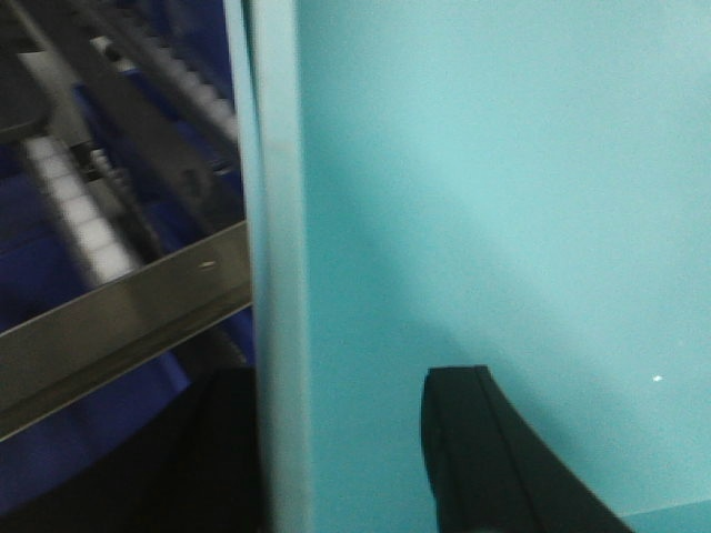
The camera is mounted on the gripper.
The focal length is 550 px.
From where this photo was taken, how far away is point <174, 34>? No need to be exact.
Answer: 63 cm
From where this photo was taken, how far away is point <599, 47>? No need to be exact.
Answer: 17 cm
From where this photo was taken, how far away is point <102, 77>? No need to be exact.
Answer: 56 cm
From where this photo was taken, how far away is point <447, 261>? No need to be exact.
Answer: 17 cm
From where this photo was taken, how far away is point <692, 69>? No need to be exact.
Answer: 18 cm
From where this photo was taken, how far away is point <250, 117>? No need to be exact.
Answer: 9 cm
